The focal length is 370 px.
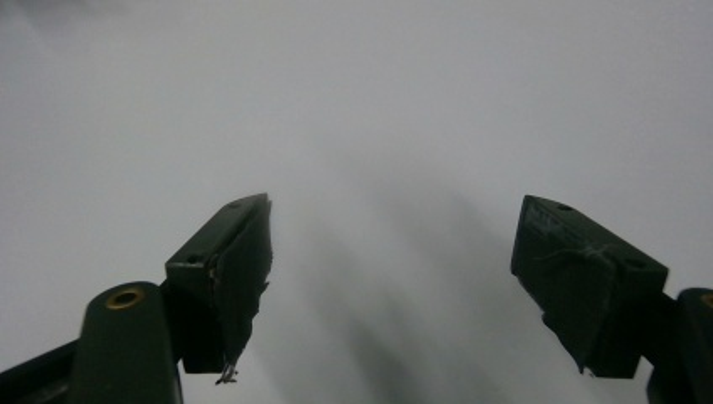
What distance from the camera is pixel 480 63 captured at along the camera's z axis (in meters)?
0.214

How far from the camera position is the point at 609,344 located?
7.1 centimetres

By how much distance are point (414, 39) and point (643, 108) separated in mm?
131

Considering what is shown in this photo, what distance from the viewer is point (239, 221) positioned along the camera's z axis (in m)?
0.083

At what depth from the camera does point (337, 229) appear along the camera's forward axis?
0.533ft

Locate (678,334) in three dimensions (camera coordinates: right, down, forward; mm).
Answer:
(56, 23, 63)

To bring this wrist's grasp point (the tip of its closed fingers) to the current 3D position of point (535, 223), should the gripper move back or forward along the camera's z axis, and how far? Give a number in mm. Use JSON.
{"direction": "back", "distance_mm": 20}

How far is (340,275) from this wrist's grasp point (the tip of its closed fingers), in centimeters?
4.8

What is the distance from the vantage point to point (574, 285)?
7.8cm

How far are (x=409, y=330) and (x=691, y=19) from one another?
0.855ft

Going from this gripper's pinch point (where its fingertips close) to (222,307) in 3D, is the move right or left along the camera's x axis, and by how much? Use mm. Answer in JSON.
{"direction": "left", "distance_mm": 34}

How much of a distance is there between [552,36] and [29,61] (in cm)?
33.5

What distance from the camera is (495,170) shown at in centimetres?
17.4

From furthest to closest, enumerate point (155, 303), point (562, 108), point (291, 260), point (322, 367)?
point (562, 108) → point (291, 260) → point (322, 367) → point (155, 303)

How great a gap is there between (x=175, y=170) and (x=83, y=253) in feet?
0.178

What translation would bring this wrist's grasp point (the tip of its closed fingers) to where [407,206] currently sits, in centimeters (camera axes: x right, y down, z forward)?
(1.5, -0.4, 5.4)

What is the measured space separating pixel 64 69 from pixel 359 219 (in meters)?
0.219

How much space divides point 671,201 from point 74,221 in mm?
274

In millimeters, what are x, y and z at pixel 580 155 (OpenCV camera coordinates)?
(109, -22, 176)

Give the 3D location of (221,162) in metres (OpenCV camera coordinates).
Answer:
(-0.068, -0.020, 0.185)

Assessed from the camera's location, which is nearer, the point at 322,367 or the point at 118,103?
the point at 322,367

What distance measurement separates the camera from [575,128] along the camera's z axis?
0.606 ft

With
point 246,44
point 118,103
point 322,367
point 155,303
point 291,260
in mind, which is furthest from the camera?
point 246,44

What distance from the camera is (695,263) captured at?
0.146 metres

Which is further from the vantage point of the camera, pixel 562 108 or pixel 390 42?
pixel 390 42

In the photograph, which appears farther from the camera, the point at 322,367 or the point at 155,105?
the point at 155,105

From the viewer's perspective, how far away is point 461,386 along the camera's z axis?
0.128m
